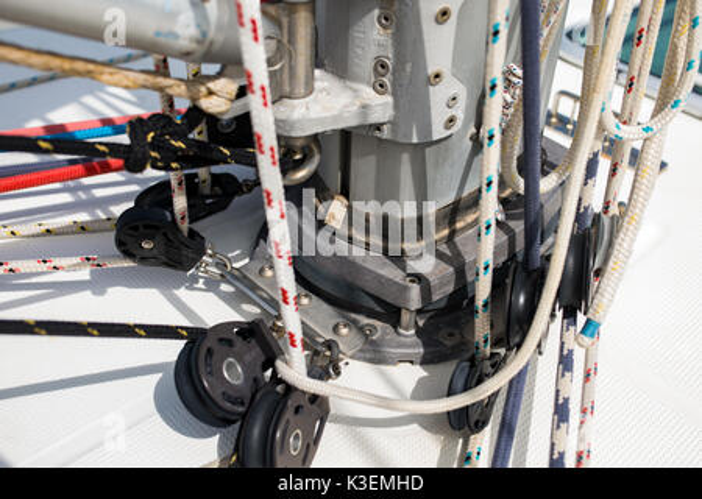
Prompt: Can you tell how far the metal bracket seen at (x=331, y=108) is from the camera in cm? A rough figure will do.
Response: 67

Prompt: The black pulley block seen at (x=194, y=195) and the black plastic sheave seen at (x=225, y=371): distance in cm? A rough figure will do.
Response: 24

Prompt: Looking at this photo, what's the depth of the black pulley block seen at (x=194, y=195) in cm? A rough figure will do.
Response: 84

Prompt: i need the depth for the black plastic sheave seen at (x=225, y=371)
(in cm) A rough figure will do.
Response: 65

Prompt: So how far away from us is the surface at (x=248, y=354) in this picture in cm? A rough figure will do.
Response: 67

Prompt: If I'm looking through this camera, how far away is the surface at (x=510, y=78) in cm? A rough figure will do.
Response: 72

